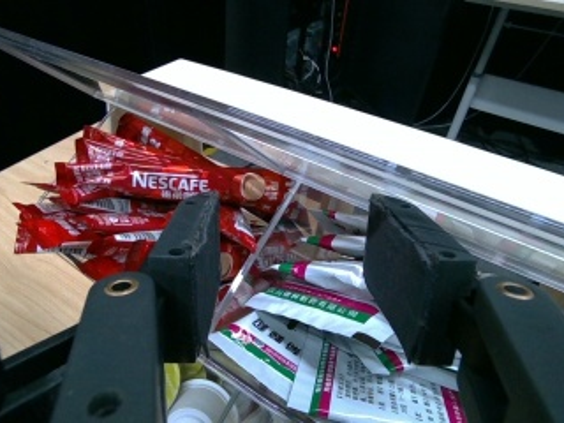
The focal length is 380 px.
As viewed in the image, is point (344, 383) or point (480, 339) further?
point (344, 383)

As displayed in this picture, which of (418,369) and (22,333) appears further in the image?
(22,333)

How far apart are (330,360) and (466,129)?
2016 millimetres

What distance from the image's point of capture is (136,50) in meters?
1.158

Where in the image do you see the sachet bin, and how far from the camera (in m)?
(330, 304), 0.167 m

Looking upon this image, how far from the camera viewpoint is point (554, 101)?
1.486 metres

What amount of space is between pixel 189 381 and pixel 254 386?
0.149 m

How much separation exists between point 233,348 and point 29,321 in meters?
0.333

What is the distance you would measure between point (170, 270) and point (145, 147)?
0.530 feet

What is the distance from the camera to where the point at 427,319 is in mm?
77

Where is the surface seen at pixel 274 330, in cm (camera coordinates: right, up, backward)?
(-0.4, -5.5, -17.6)

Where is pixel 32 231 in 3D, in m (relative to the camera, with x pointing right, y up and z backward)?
(-0.122, -0.010, -0.179)

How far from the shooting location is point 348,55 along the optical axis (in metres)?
1.898

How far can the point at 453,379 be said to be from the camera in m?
0.157

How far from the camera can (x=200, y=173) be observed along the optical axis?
20.4 cm

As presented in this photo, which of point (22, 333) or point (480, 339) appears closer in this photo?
point (480, 339)

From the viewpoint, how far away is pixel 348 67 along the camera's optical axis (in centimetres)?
192.8

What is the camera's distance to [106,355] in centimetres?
5.4
